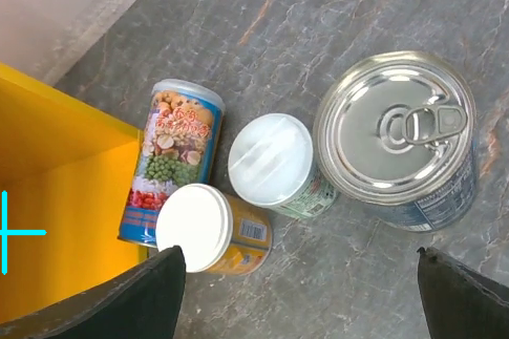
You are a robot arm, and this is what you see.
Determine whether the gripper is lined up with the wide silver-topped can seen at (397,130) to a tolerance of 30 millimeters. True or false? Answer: False.
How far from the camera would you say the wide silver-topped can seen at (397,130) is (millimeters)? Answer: 216
